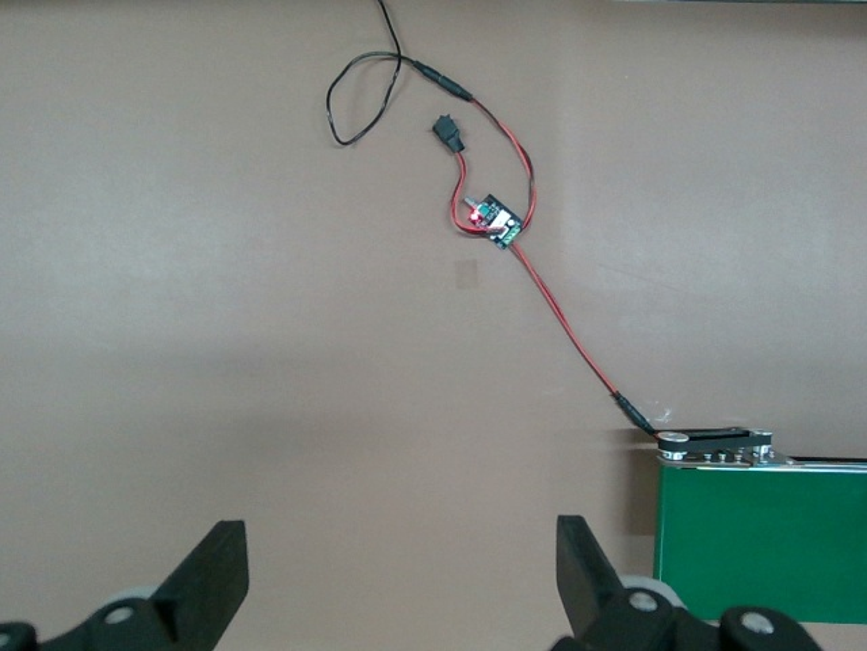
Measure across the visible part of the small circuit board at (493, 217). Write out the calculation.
True size ≈ 4.8 cm
Endpoints: (479, 204), (513, 236)
Size in the image = sqrt((513 - 479)^2 + (236 - 204)^2) = 47 px
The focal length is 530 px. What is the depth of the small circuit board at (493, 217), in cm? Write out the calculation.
Distance = focal length * true size / size in the image = 530 * 4.8 / 47 = 54.1 cm
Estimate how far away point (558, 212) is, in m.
0.543
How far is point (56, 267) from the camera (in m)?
0.554
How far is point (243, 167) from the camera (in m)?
0.544
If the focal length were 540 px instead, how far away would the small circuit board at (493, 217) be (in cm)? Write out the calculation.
Distance = focal length * true size / size in the image = 540 * 4.8 / 47 = 55.1 cm
